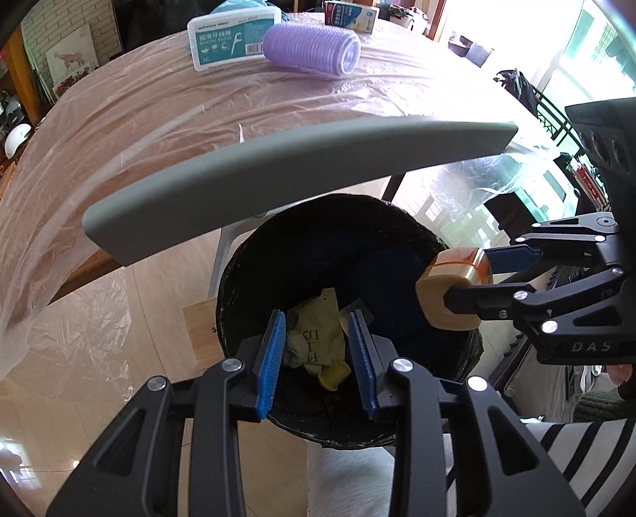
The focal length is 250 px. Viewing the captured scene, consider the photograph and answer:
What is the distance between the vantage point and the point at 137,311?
79.3 centimetres

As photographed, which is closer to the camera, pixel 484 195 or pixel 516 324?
pixel 516 324

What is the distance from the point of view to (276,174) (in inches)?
3.83

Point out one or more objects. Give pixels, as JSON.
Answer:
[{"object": "striped sleeve", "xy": [583, 449]}]

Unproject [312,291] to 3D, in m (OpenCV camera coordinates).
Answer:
(-0.007, 0.046, 0.347)

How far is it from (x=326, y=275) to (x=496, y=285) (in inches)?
9.41

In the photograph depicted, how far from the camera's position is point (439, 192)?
489mm

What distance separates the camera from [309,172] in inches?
4.15

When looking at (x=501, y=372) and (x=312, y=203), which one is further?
(x=501, y=372)

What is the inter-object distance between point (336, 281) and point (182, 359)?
0.729m

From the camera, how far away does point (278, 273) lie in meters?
0.271

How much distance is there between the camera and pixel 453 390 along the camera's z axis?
66mm

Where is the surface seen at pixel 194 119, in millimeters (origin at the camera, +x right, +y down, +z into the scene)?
(-73, -82, 118)

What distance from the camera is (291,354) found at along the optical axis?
0.331 metres

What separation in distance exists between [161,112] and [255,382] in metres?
0.170

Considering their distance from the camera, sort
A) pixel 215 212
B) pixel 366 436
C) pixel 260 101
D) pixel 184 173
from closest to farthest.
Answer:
pixel 184 173
pixel 215 212
pixel 260 101
pixel 366 436

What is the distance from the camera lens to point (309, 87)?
141mm

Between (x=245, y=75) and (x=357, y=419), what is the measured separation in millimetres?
294
